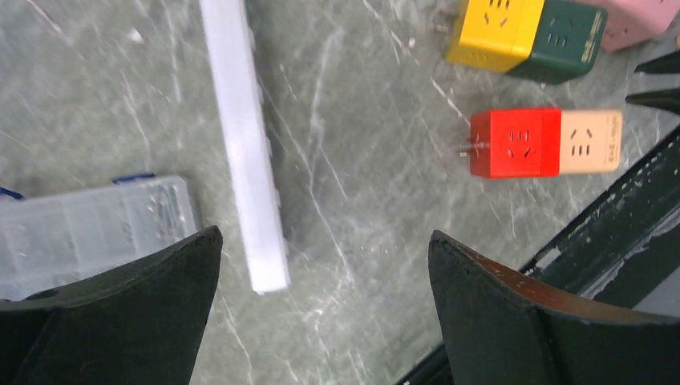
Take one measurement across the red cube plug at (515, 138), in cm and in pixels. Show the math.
True size: about 5.8 cm
Edges: (515, 109), (517, 177)
Size in pixels = sqrt((517 - 515)^2 + (177 - 109)^2) = 68 px
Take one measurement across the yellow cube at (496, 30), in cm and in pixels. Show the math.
True size: about 6.4 cm
Edges: (454, 22), (534, 38)
Size in pixels = sqrt((534 - 454)^2 + (38 - 22)^2) = 82 px
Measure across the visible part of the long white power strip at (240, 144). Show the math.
True size: about 3.2 cm
Edges: (226, 147), (268, 140)
Size in pixels = sqrt((268 - 226)^2 + (147 - 140)^2) = 43 px
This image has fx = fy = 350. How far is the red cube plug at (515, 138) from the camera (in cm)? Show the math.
Distance = focal length * true size / size in pixels = 350 * 5.8 / 68 = 29.9 cm
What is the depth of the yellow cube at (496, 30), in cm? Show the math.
Distance = focal length * true size / size in pixels = 350 * 6.4 / 82 = 27.3 cm
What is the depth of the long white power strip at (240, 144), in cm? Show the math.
Distance = focal length * true size / size in pixels = 350 * 3.2 / 43 = 26.0 cm
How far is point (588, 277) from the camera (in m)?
0.377
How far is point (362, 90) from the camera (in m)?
0.338
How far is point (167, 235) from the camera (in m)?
0.302
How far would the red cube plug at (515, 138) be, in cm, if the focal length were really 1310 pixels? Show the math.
Distance = focal length * true size / size in pixels = 1310 * 5.8 / 68 = 111.7 cm
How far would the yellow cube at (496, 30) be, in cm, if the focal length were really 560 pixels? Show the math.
Distance = focal length * true size / size in pixels = 560 * 6.4 / 82 = 43.7 cm
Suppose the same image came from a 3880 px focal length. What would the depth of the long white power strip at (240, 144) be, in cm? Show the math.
Distance = focal length * true size / size in pixels = 3880 * 3.2 / 43 = 288.7 cm
